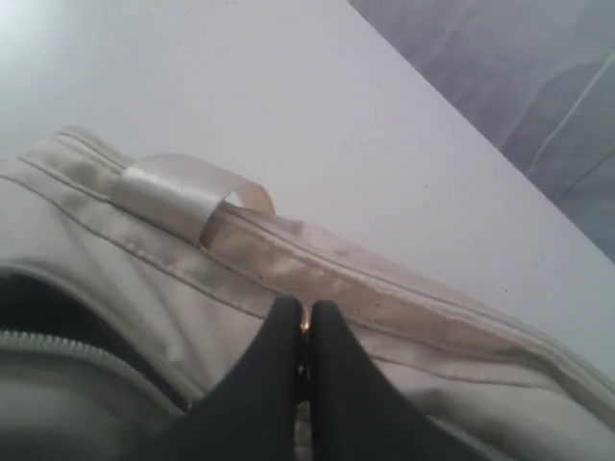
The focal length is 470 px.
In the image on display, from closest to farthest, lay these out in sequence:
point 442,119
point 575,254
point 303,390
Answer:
1. point 303,390
2. point 575,254
3. point 442,119

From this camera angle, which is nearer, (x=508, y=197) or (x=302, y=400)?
(x=302, y=400)

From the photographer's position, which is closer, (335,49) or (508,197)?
(508,197)

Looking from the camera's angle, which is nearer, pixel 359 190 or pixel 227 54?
pixel 359 190

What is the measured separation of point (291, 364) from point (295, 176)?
30.2cm

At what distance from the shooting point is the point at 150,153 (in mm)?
381

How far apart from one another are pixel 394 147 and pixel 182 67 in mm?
205

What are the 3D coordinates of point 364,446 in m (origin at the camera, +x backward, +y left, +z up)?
(-0.062, -0.008, -0.031)

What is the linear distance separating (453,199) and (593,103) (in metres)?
0.17

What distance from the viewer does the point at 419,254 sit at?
35.8 cm

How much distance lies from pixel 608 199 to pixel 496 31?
0.654 ft

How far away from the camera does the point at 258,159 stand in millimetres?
389

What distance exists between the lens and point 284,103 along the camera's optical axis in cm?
42.5

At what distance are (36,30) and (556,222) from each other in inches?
19.13

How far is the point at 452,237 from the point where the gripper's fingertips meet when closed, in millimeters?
273

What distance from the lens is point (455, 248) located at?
364 mm

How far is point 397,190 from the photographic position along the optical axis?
0.39 m

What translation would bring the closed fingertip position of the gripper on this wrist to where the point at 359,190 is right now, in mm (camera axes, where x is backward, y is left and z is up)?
(-263, -44, 48)

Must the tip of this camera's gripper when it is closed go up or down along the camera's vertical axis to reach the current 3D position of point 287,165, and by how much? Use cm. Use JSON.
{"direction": "up", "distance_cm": 6.8}

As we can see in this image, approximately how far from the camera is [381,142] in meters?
0.41

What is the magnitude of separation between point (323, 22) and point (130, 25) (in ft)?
0.62

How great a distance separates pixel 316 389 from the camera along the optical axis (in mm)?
91

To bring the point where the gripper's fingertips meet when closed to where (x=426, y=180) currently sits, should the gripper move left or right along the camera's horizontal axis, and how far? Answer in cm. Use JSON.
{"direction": "right", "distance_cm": 10.0}

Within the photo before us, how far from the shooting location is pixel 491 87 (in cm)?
52.3

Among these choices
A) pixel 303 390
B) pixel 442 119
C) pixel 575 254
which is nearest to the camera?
pixel 303 390

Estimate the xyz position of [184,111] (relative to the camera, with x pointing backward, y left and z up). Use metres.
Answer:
(-0.407, 0.105, 0.084)

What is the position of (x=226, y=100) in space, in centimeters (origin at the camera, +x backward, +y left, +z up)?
(-41.9, 7.1, 9.7)
